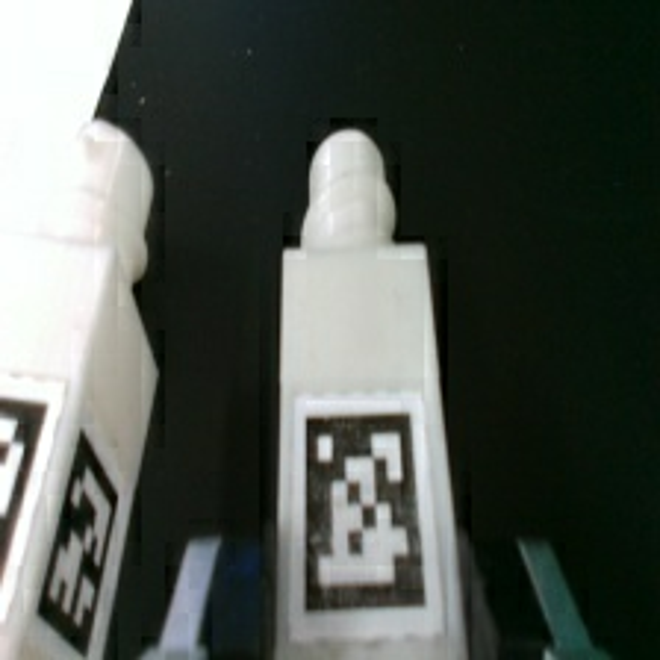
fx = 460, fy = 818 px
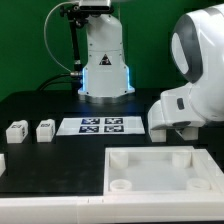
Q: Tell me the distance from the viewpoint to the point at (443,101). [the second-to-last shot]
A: approx. 6.2 inches
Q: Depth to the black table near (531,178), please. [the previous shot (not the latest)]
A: approx. 5.8 inches
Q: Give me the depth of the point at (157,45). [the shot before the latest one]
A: approx. 6.4 inches
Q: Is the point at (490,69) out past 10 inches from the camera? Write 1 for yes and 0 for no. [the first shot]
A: 0
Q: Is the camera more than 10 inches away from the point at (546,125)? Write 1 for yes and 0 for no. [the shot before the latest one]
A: 0
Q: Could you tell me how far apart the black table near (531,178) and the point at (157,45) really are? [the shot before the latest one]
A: approx. 5.0 inches
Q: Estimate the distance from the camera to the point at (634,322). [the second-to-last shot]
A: approx. 5.1 inches
